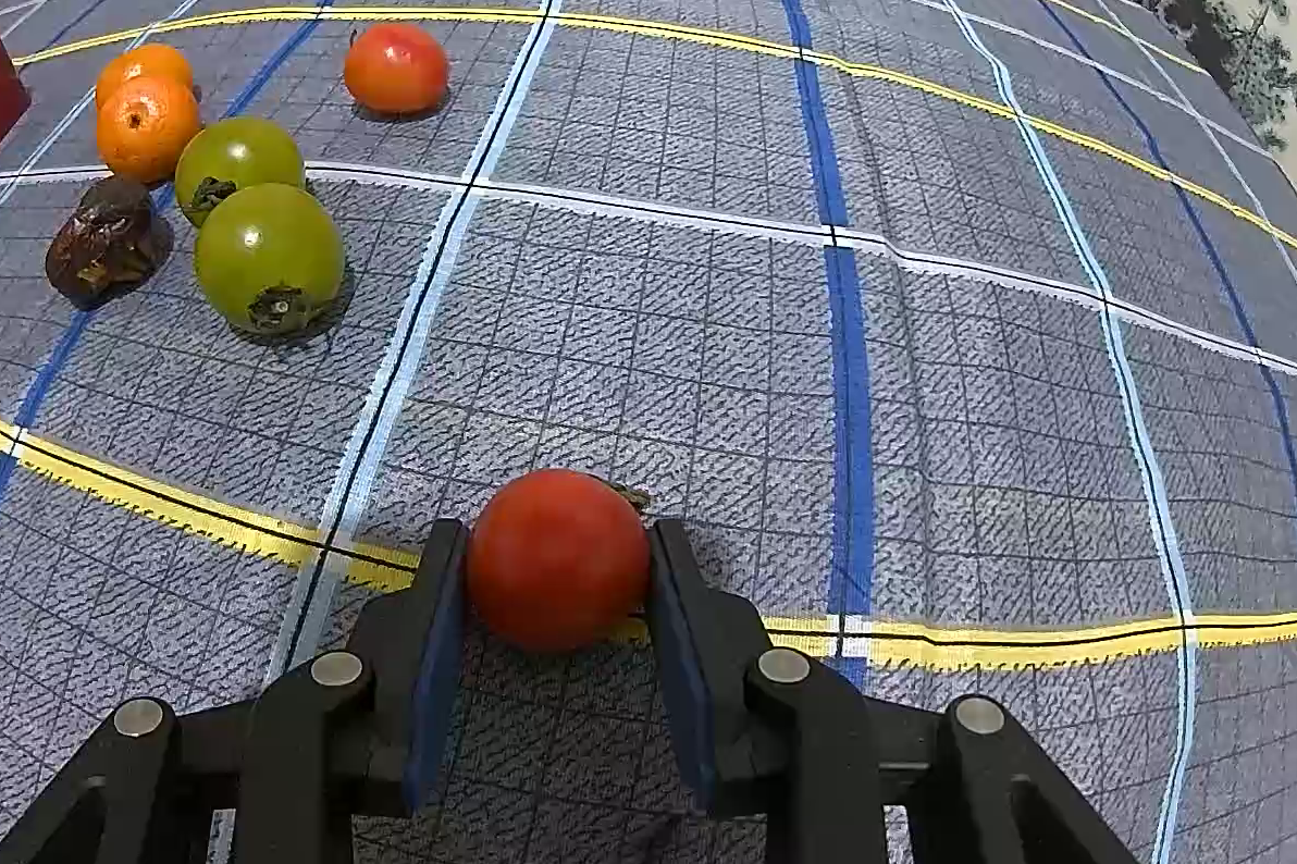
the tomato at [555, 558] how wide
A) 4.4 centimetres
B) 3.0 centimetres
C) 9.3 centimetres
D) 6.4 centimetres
B) 3.0 centimetres
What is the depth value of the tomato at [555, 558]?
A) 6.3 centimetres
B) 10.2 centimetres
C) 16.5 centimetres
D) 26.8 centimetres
B) 10.2 centimetres
